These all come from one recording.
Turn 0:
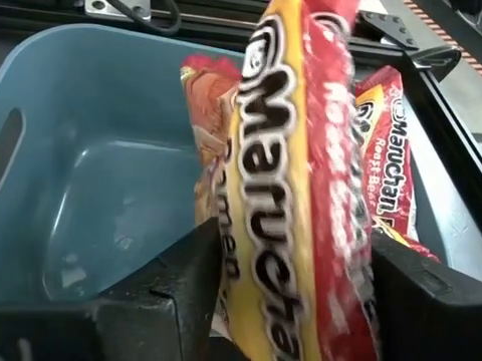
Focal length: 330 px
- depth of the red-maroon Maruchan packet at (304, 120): 2.7 inches
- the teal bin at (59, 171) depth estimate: 7.2 inches
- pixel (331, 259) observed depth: 2.7 inches
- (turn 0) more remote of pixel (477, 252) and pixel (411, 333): pixel (477, 252)
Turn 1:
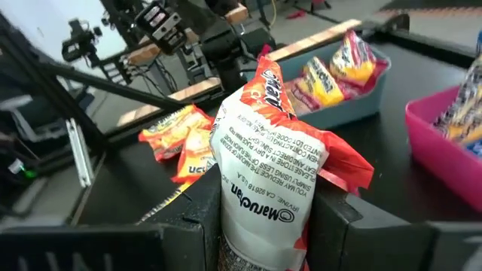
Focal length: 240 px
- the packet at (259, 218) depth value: 3.1 inches
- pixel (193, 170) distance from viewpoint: 13.8 inches
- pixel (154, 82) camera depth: 60.6 inches
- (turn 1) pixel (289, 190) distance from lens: 3.0 inches
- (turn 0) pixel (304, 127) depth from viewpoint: 2.7 inches
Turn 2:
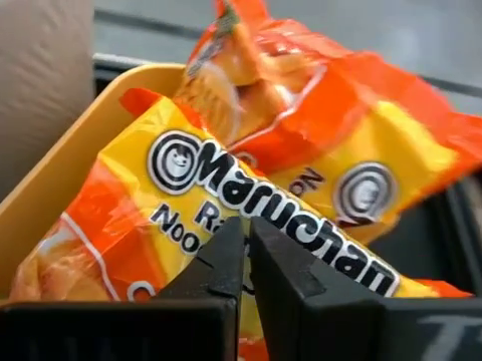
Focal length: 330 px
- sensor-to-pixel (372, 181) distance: 4.8 inches
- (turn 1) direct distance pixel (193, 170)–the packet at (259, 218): 11.1 inches
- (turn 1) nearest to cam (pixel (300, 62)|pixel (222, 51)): pixel (300, 62)
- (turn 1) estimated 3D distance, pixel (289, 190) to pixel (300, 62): 16.0 inches
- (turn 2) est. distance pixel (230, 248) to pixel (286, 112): 2.4 inches
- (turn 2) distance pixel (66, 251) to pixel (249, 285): 2.4 inches
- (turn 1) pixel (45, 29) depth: 114.1 inches
